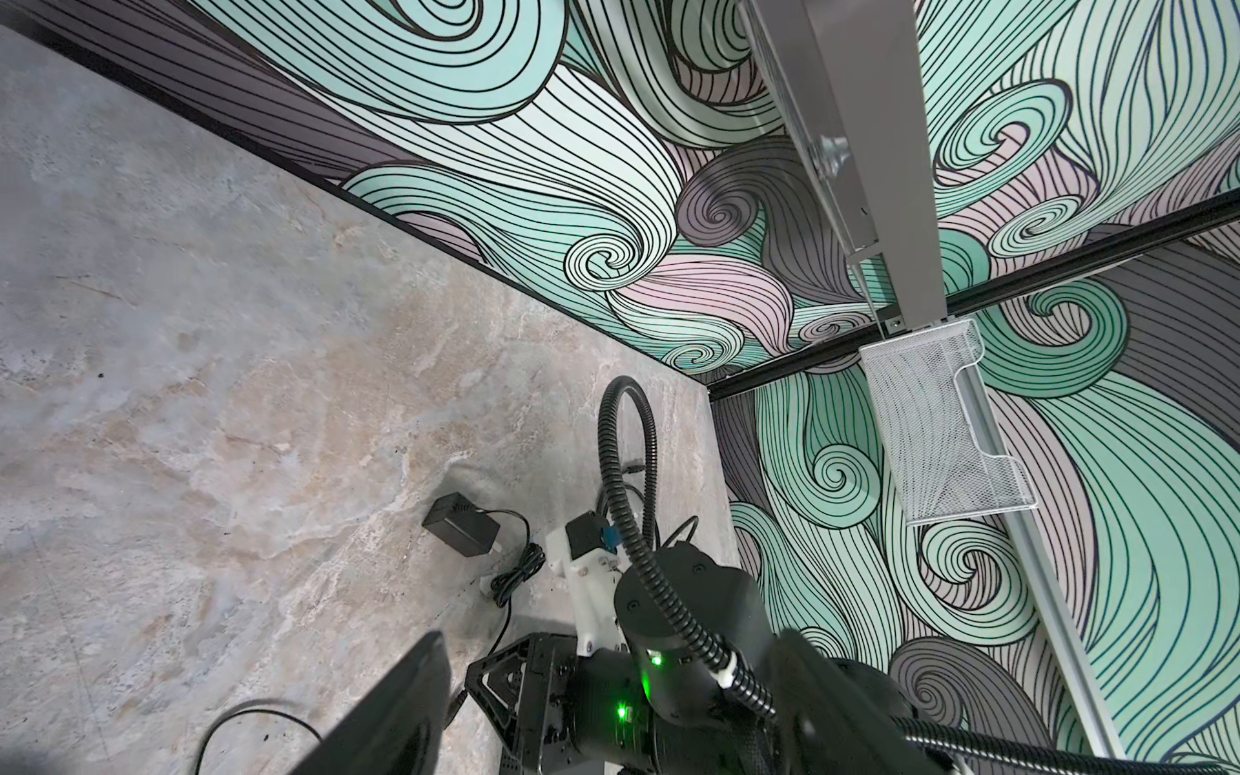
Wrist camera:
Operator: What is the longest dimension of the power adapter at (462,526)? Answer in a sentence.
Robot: It's 5.9 cm long.
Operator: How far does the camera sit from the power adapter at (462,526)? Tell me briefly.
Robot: 35.4 cm, roughly.
